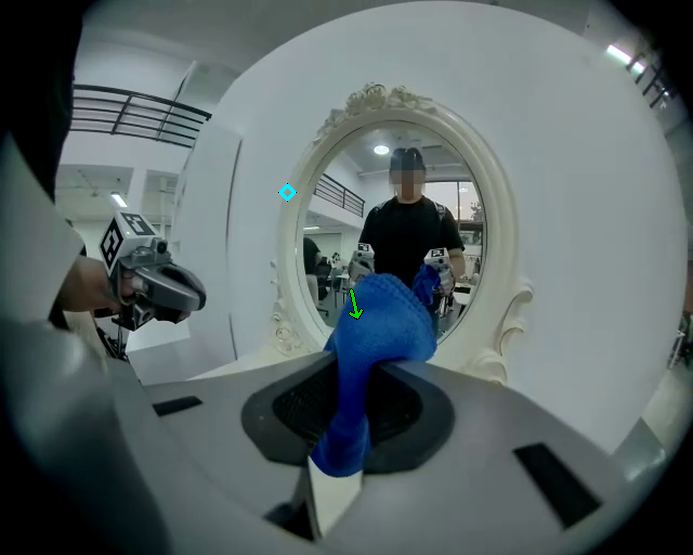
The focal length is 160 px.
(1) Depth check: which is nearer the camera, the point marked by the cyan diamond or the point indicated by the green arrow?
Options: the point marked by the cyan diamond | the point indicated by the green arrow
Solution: the point indicated by the green arrow
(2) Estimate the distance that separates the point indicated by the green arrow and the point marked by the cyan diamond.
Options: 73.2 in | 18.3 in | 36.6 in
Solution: 18.3 in
